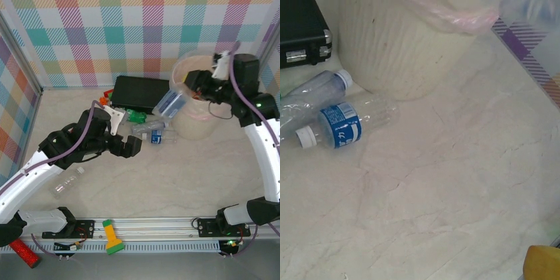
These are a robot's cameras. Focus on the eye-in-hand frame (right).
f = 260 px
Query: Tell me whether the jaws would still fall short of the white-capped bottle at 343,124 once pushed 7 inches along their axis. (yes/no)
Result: Yes
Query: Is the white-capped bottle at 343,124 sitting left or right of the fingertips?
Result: Left
